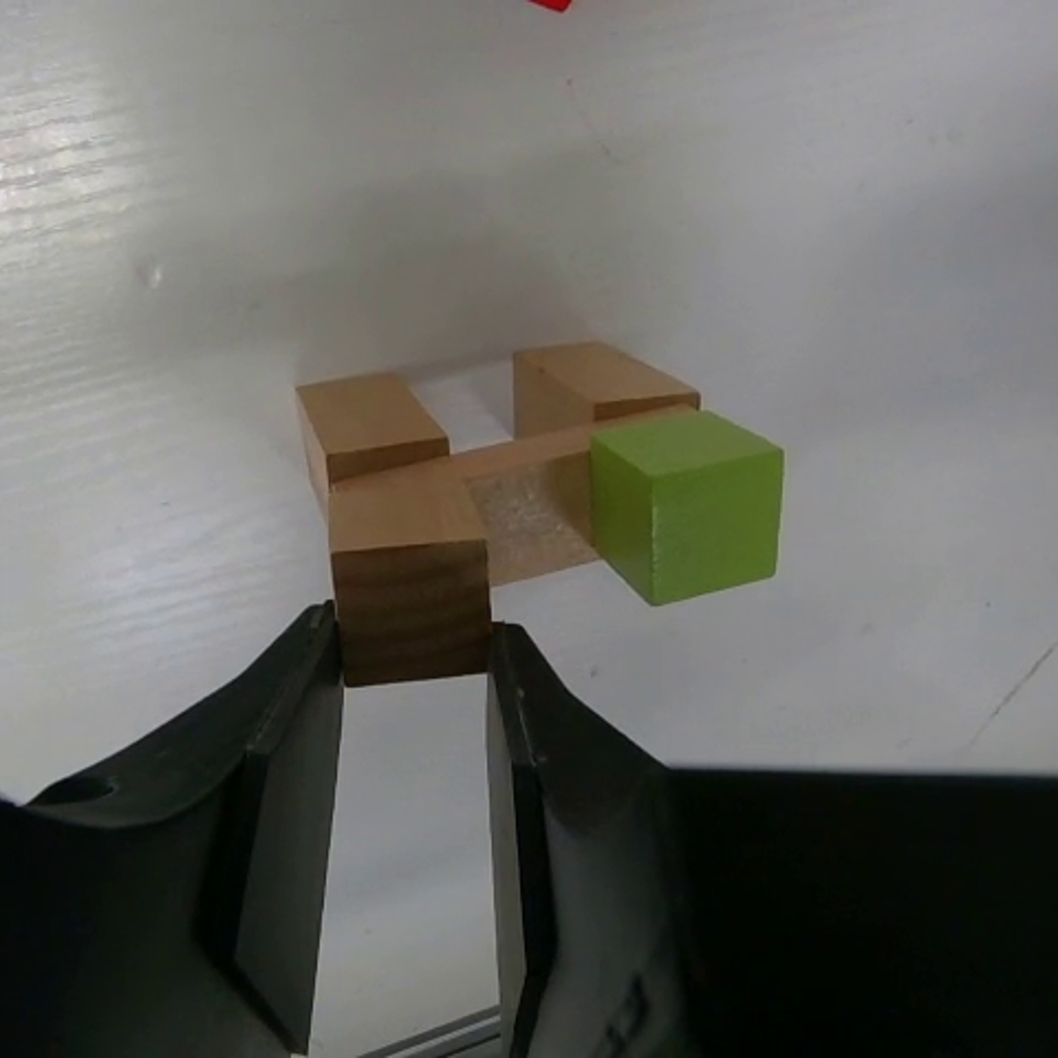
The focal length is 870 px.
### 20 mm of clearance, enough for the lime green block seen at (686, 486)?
no

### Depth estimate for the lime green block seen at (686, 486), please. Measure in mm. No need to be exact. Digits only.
142

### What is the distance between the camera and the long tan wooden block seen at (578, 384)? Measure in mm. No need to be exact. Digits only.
185

